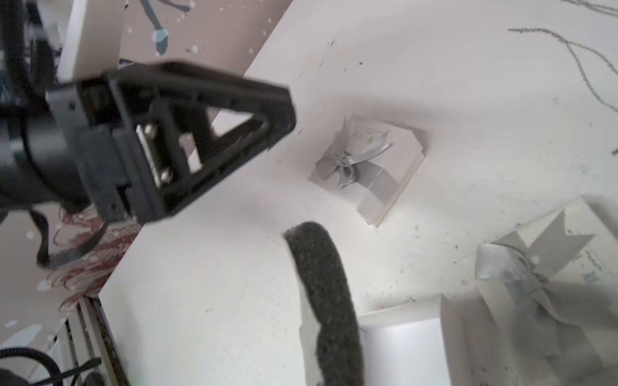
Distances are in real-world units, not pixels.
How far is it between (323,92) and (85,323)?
0.522 metres

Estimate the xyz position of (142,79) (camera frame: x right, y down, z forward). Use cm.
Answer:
(-7.3, -4.7, 16.2)

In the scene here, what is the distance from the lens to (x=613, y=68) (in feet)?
0.733

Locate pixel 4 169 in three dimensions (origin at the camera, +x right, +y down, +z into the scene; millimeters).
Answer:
(-153, -11, 188)

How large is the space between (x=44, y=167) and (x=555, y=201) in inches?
11.50

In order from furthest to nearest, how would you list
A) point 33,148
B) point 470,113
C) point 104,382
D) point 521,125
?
point 104,382 → point 470,113 → point 521,125 → point 33,148

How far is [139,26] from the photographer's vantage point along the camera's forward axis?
0.635 metres

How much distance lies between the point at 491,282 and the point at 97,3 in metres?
0.244

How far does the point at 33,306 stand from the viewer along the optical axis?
1.997 ft

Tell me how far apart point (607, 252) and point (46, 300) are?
75.9cm

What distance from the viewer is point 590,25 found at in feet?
0.824

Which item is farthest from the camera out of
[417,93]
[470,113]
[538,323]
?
[417,93]

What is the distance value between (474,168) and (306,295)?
0.214 meters

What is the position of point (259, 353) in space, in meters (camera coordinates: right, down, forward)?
(-0.042, 0.132, 0.305)

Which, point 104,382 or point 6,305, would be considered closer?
point 104,382

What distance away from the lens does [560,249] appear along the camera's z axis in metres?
0.173

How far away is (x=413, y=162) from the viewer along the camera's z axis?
285 mm

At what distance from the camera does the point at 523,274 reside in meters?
0.174

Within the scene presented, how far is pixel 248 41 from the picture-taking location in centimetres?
75.5

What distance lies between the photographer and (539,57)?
26.7cm

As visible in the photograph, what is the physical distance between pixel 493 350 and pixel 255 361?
19.9 cm

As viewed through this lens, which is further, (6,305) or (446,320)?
(6,305)

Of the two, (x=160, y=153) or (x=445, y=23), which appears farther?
(x=445, y=23)
